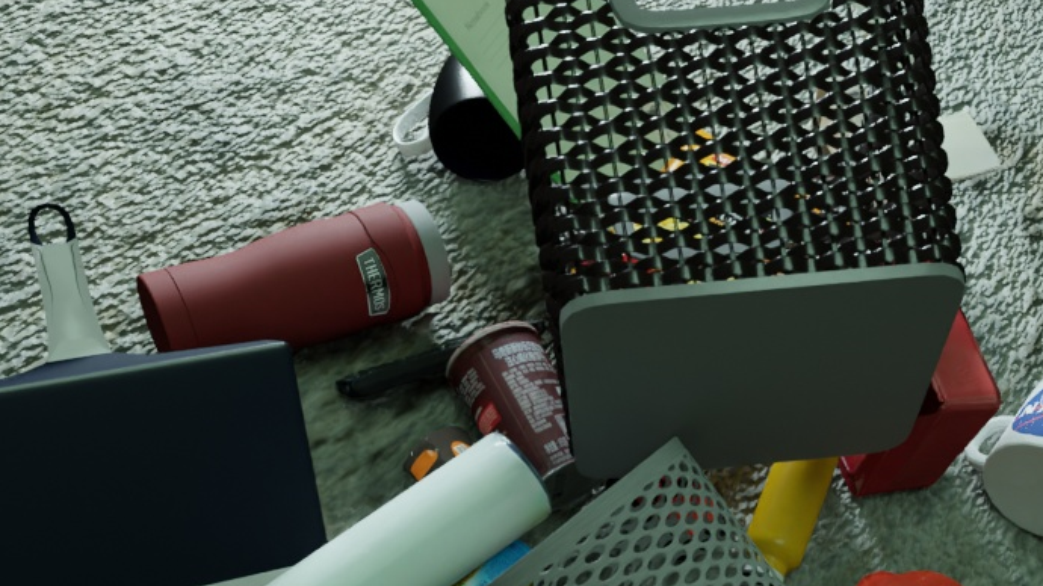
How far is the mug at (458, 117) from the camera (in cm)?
111.0
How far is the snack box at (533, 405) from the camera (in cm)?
95.9
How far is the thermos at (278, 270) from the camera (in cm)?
97.4
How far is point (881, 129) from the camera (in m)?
1.068
